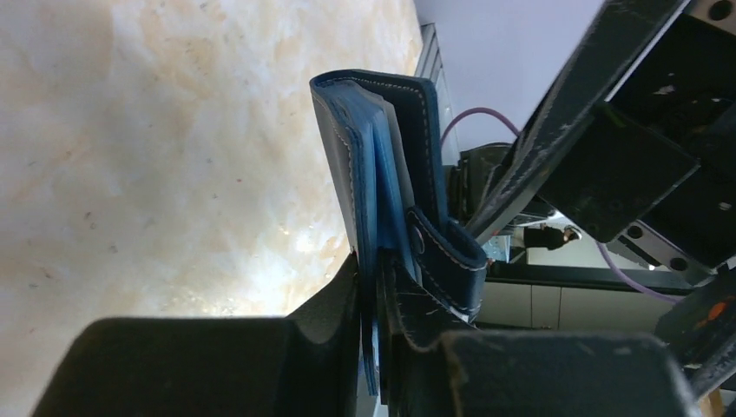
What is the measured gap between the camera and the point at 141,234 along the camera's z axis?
153 mm

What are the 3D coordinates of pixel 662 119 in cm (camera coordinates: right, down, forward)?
(11.2, -3.5, 14.4)

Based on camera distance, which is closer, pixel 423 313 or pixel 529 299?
pixel 423 313

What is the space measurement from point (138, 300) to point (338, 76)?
4.74 inches

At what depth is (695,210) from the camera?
0.15 meters

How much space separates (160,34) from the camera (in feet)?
0.53

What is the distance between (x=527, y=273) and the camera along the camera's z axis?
422.3 cm

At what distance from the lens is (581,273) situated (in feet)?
13.47

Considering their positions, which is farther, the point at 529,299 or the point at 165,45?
the point at 529,299

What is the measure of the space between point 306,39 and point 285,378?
268 mm

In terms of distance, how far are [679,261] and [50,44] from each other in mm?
251

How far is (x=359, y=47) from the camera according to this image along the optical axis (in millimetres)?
348

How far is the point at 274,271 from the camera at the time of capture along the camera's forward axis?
9.21 inches

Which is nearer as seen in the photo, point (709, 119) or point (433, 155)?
point (433, 155)

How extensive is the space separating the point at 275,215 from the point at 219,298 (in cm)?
6.2

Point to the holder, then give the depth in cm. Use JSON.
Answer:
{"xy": [381, 147], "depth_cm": 9.9}

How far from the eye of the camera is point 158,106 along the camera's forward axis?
16.0 cm

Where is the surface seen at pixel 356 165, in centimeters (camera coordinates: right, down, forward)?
(-0.5, -1.1, 9.8)
